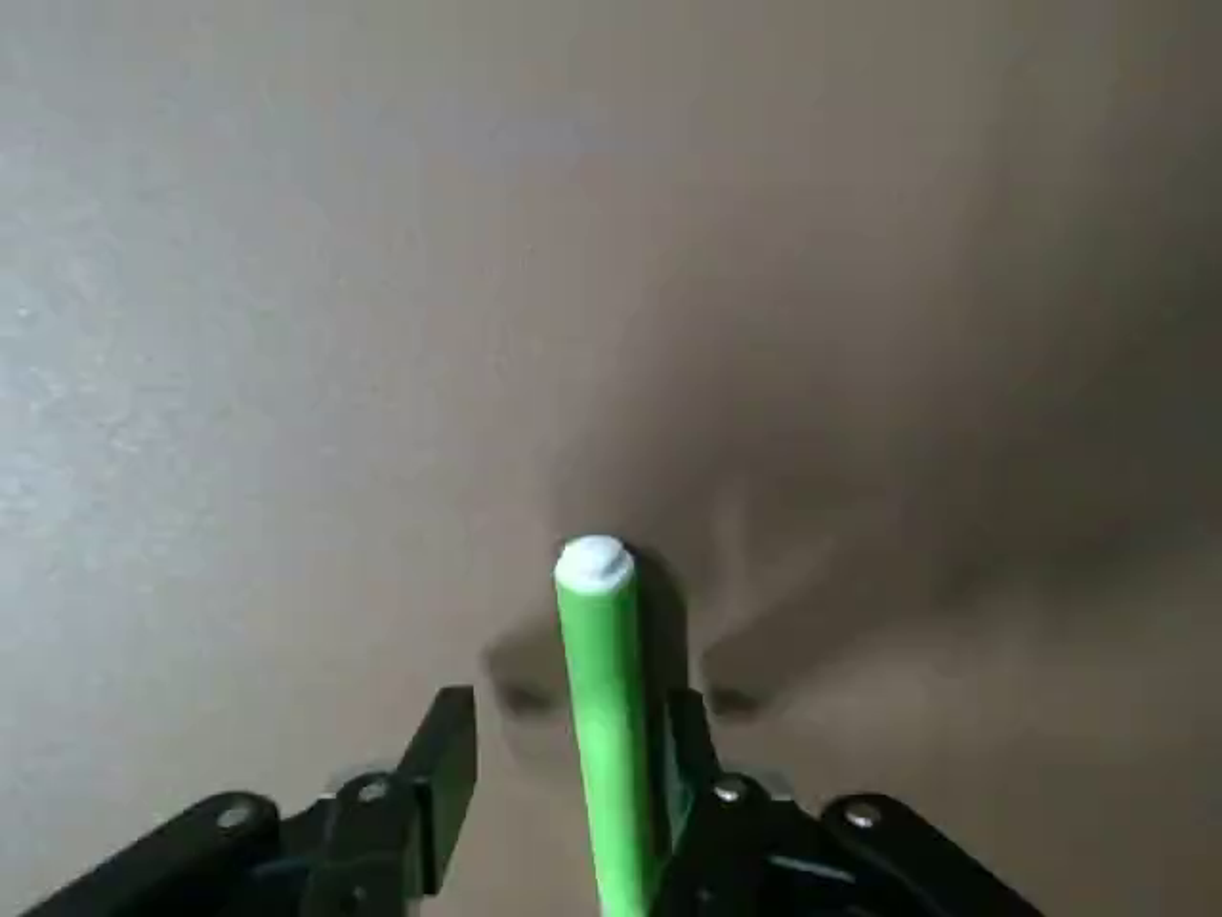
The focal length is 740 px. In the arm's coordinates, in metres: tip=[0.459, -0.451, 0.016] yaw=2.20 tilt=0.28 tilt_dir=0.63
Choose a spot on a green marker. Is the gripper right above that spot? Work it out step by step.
Green marker: pixel (611, 709)
Where the gripper would land: (573, 720)
Error right in the picture ≈ 0.009 m
Error up in the picture ≈ 0.005 m
Picture right, in the arm's axes = (cos(yaw), sin(yaw)) = (cos(2.20), sin(2.20)) = (-0.589, 0.808)
Picture up, in the arm's axes = (-sin(yaw), cos(yaw)) = (-0.808, -0.589)
Move = error right × picture right + error up × picture up = 0.009 × (-0.589, 0.808) + 0.005 × (-0.808, -0.589) = (-0.009, 0.004) m
Target = tip + move = (0.459, -0.451) + (-0.009, 0.004) = (0.450, -0.447) m
Length of the move = √((-0.009)² + 0.004²) = 0.010 m
Lined up (within 0.02 m)? 0.010 < 0.02, so yes
